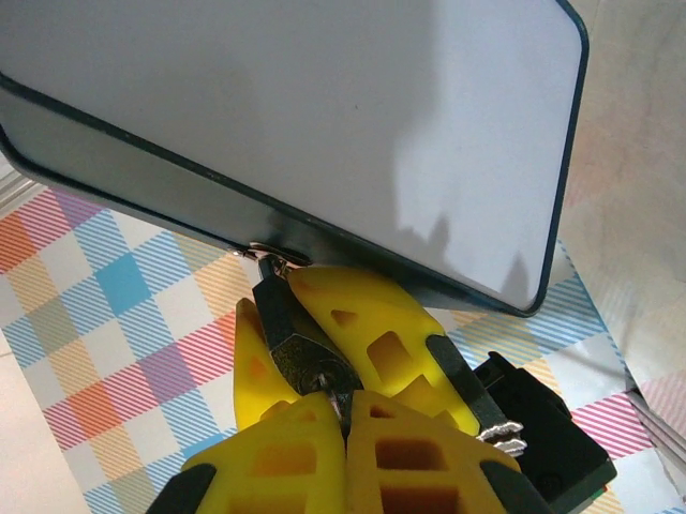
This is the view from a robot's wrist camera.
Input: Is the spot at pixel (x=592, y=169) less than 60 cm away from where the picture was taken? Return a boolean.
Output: True
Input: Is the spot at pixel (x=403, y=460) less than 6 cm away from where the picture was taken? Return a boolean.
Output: False
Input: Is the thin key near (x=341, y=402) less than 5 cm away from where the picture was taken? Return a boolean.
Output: False
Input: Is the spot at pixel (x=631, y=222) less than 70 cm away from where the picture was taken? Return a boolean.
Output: True
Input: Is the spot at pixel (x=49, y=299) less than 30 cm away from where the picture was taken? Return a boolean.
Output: False
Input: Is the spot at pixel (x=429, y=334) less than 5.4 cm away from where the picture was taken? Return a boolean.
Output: False
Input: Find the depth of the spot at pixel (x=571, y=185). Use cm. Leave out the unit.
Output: 38.1
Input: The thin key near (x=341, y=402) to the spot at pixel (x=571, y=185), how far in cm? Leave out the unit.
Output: 37.7
